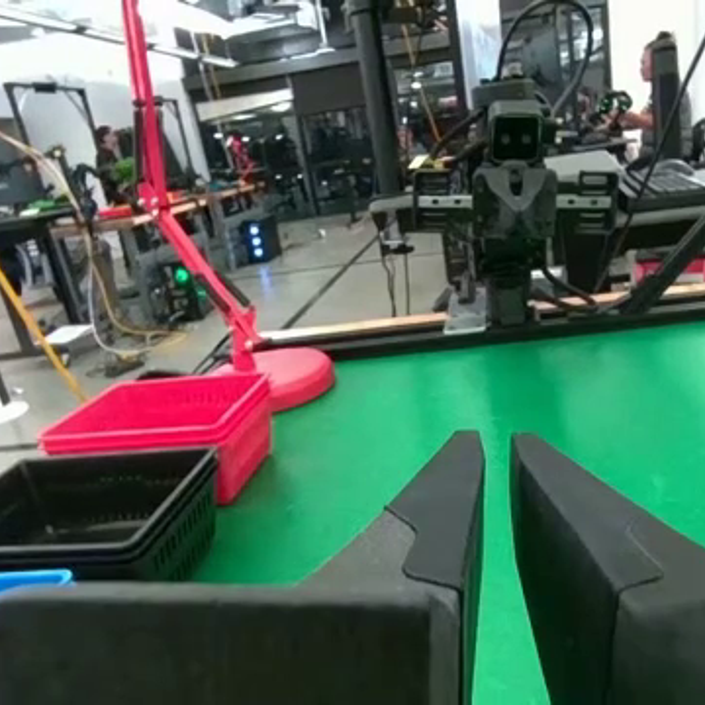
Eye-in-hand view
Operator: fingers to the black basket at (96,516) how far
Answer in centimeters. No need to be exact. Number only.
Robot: 44
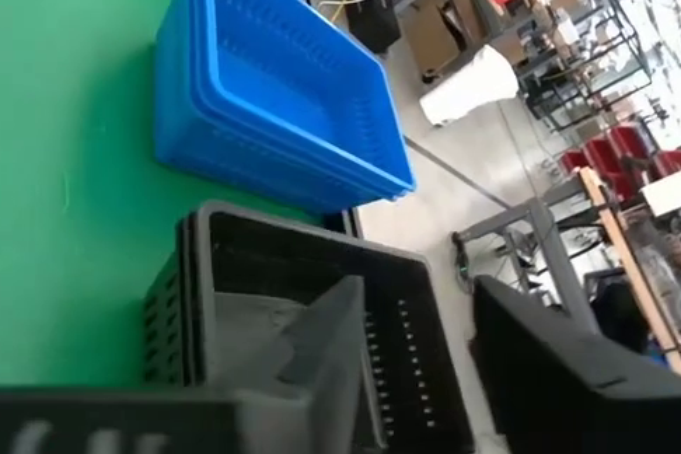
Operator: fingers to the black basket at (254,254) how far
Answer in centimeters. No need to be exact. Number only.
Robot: 12
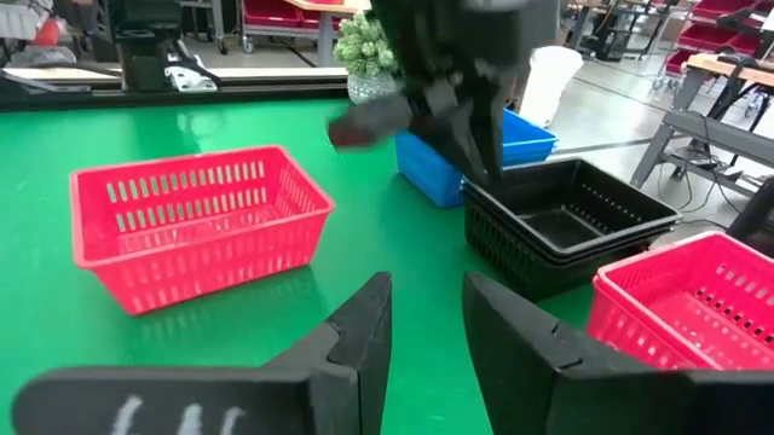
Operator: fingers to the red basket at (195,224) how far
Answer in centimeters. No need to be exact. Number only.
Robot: 27
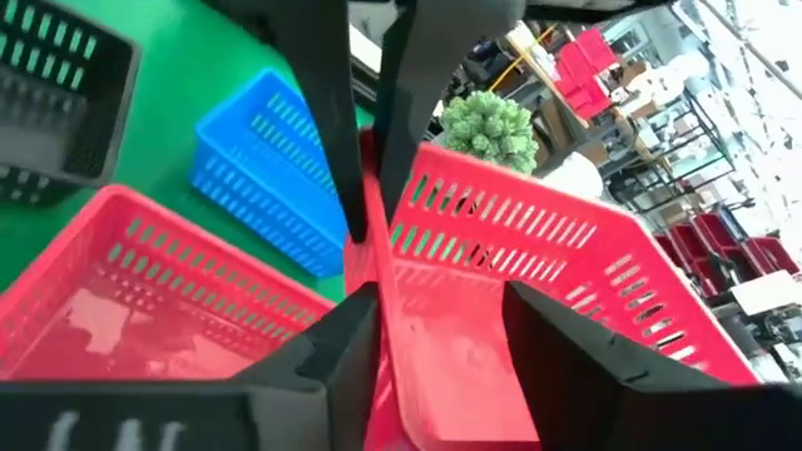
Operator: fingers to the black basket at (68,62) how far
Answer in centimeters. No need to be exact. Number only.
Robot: 27
